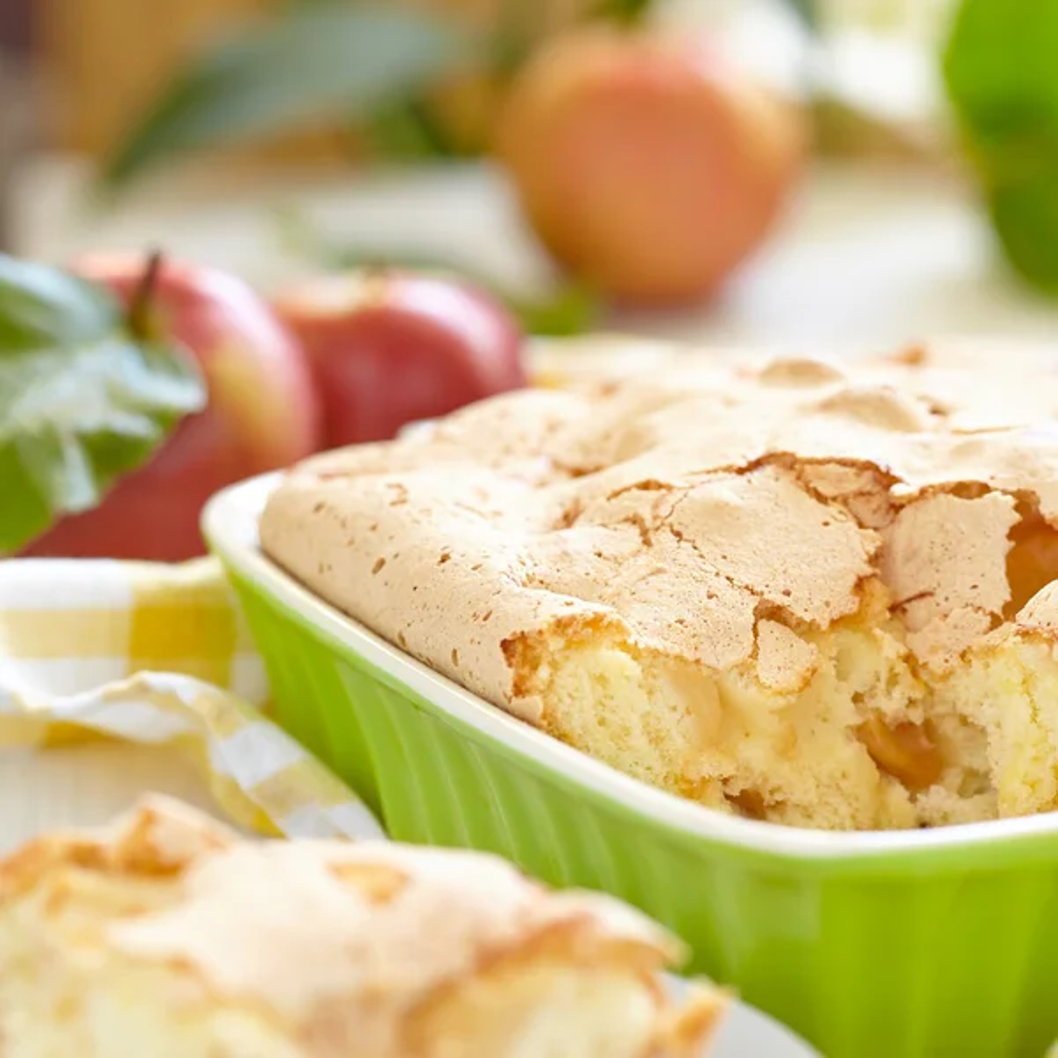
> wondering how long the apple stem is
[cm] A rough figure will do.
2
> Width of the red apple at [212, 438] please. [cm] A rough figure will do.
7
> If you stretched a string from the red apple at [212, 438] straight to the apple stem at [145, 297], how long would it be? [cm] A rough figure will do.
4
